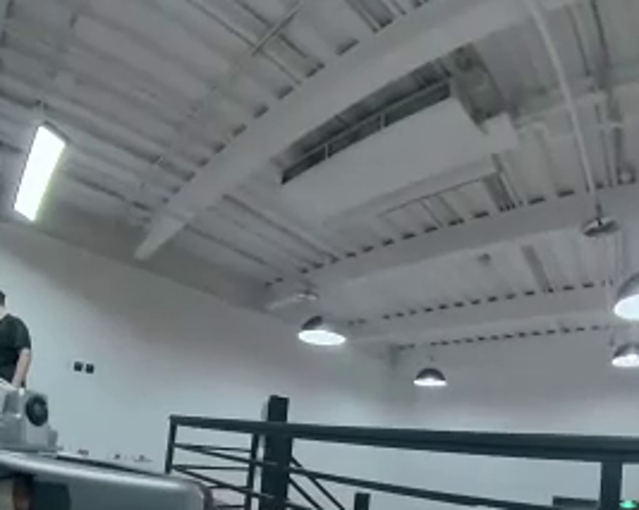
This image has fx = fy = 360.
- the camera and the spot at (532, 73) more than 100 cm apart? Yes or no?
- Yes.
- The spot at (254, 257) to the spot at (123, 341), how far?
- Approx. 180 cm.
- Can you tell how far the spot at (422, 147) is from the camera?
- Approx. 228 cm.
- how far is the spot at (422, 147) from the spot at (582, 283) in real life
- Approx. 319 cm.
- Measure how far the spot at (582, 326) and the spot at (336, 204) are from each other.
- Approx. 459 cm.
